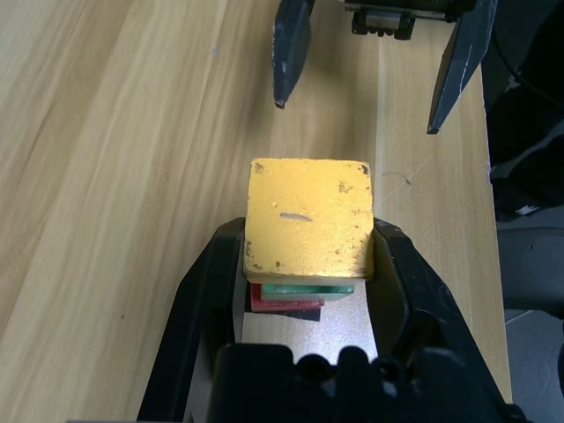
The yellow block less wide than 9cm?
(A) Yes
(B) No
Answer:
A
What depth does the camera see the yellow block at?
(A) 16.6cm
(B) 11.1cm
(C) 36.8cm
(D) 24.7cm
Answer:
B
